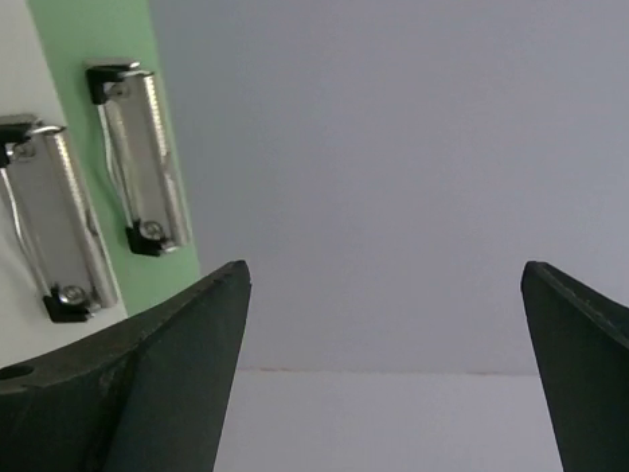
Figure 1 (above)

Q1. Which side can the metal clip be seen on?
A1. left

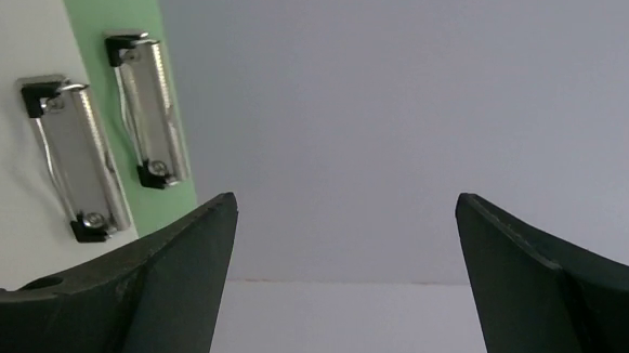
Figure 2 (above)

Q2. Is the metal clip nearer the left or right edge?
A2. left

